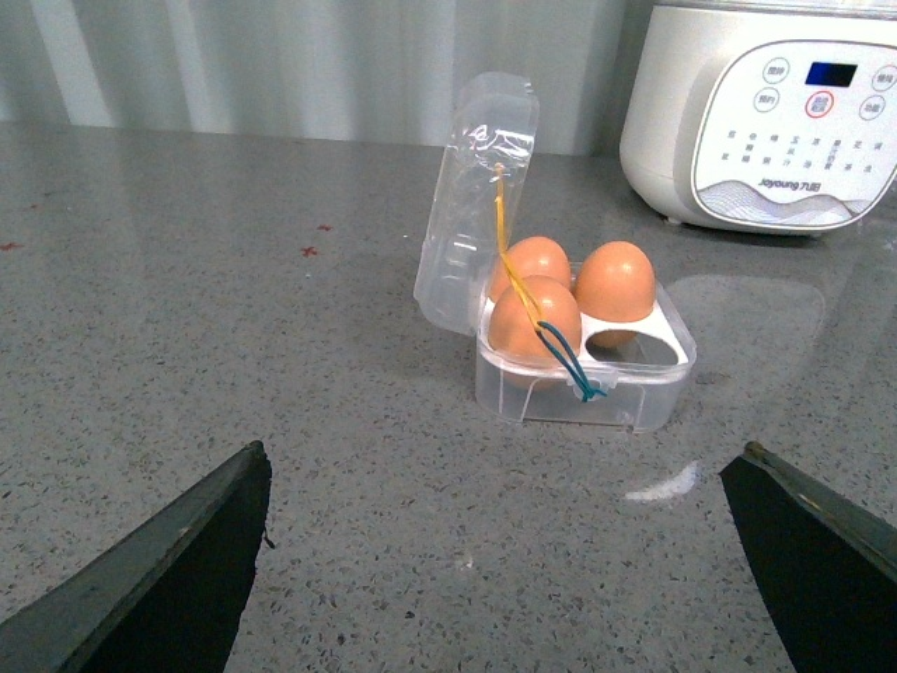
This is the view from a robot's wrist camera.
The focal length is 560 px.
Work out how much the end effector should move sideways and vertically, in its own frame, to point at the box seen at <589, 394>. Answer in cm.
4.9 cm right; 6.2 cm down

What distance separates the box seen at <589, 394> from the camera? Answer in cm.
22.9 cm

